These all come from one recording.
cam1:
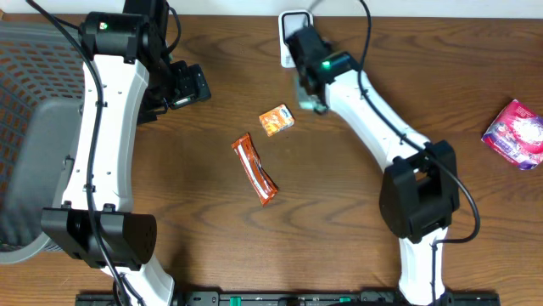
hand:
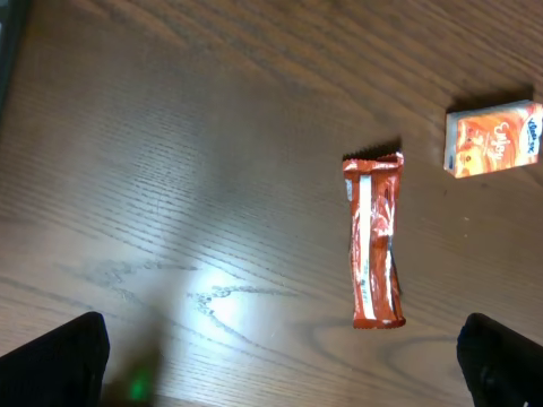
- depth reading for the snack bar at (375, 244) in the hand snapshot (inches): 13
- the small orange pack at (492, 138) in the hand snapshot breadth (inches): 2
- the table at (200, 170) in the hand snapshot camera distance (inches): 12
